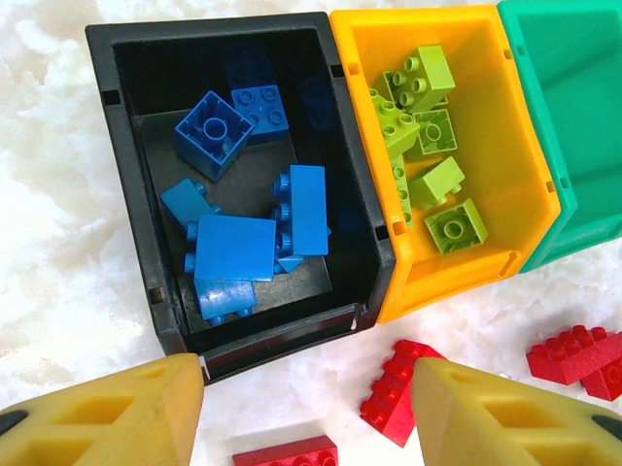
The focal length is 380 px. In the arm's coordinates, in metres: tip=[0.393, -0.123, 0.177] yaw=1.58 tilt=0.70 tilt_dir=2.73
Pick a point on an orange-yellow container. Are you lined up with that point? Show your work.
Orange-yellow container: at (457, 277)
Going straight down, the gripper lands at: (235, 335)
Gap right in the image ≈ 0.143 m
Gap up in the image ≈ 0.036 m
Image right, in the arm's axes = (cos(yaw), sin(yaw)) = (cos(1.58), sin(1.58)) = (-0.009, 1.000)
Image up, in the arm's axes = (-sin(yaw), cos(yaw)) = (-1.000, -0.009)
Move = gap right * image right + gap up * image up = 0.143 * (-0.009, 1.000) + 0.036 * (-1.000, -0.009) = (-0.037, 0.143) m
Goal = tip + move = (0.393, -0.123) + (-0.037, 0.143) = (0.356, 0.020) m
Length of the move = sqrt((-0.037)^2 + 0.143^2) = 0.148 m
Lined up (within 0.02 m)? 0.148 >= 0.02, so no
